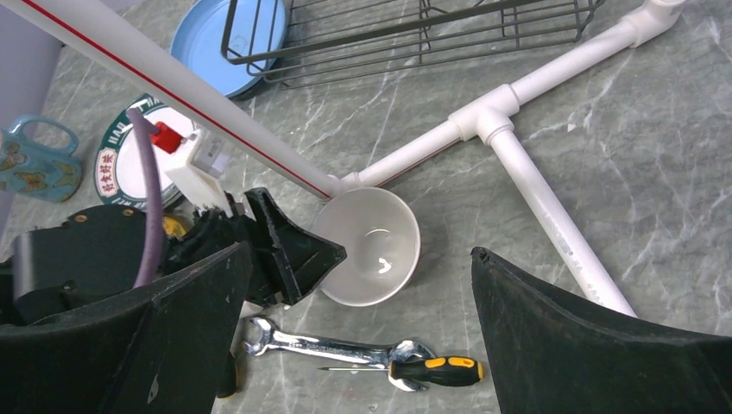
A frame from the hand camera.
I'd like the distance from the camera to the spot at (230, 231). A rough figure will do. Depth: 0.28 m.
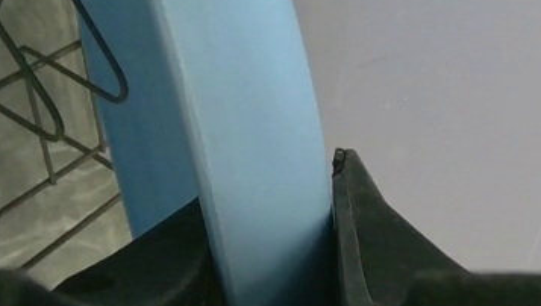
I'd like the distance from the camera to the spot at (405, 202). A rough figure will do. Depth: 0.32 m.
